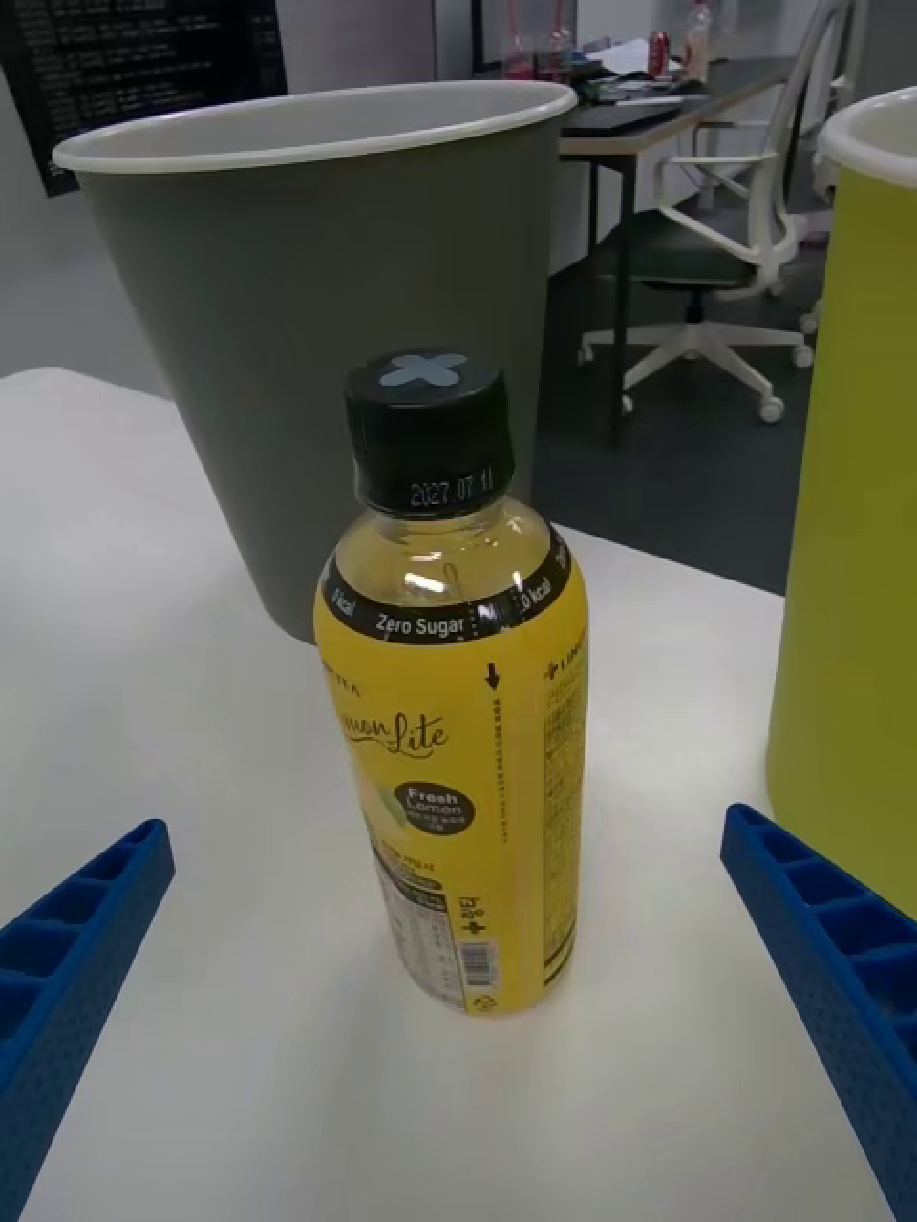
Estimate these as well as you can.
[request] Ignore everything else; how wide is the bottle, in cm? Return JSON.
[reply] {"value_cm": 5.9}
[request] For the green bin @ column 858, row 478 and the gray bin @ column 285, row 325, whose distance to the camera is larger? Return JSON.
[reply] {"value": "gray bin"}
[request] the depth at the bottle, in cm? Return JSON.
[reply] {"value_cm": 15.3}
